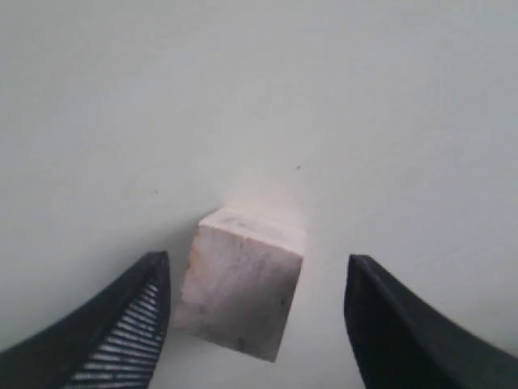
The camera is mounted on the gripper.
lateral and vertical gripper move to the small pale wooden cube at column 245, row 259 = left by 0.6 cm, up by 0.1 cm
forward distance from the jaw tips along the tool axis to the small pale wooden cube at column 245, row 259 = 1.1 cm
